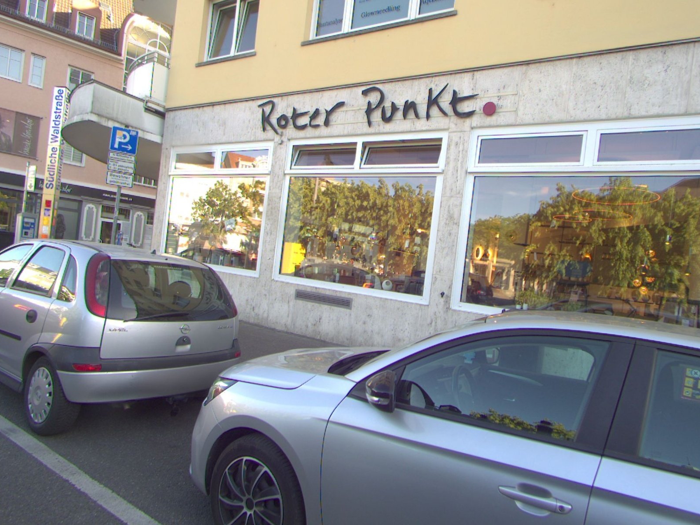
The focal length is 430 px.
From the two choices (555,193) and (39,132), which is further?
(39,132)

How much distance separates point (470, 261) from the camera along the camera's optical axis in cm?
653

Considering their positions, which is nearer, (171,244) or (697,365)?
(697,365)

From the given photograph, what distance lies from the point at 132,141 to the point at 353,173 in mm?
3939

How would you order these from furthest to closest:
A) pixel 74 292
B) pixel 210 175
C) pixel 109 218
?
pixel 109 218
pixel 210 175
pixel 74 292

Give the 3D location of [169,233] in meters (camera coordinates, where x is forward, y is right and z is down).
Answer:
(10.30, -4.16, -0.64)

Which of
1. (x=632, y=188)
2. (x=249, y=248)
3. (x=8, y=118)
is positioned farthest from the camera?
(x=8, y=118)

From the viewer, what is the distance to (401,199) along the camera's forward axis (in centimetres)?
1214

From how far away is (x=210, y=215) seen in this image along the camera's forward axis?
11462mm

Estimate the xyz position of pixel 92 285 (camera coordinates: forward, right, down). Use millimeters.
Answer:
(3392, -1949, 166)

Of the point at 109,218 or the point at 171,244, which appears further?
the point at 109,218

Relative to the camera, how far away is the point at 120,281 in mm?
3500

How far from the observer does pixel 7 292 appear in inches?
154

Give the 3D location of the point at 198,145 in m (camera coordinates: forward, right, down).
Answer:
(9.86, -3.34, -2.50)

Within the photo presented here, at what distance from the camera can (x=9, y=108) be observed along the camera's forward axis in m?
22.9

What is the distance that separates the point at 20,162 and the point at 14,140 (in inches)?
40.5

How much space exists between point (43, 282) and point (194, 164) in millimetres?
7619

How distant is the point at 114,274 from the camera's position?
11.4 ft

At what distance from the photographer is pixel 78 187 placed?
24.6 metres

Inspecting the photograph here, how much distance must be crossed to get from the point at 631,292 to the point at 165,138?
40.3 ft

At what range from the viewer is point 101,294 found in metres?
3.41

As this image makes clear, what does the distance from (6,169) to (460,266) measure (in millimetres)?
25461

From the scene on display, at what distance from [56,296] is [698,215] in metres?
11.2
